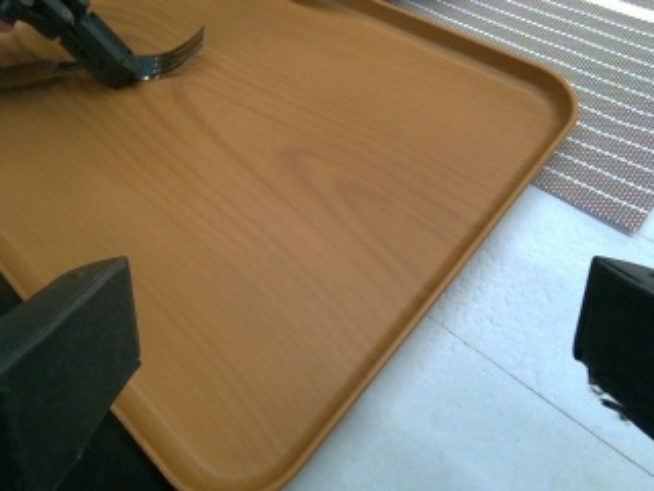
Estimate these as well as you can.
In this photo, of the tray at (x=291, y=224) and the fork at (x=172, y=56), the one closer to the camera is the tray.
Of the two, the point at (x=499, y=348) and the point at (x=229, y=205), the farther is the point at (x=229, y=205).
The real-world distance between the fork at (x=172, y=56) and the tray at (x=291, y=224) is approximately 15.5cm.
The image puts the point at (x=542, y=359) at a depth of 18.1cm.
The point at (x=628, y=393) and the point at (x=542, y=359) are 10.5cm apart.
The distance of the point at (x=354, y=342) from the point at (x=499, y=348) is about 5.9cm.
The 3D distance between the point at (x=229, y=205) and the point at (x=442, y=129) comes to 11.9cm.
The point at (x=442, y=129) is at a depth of 23.9cm.
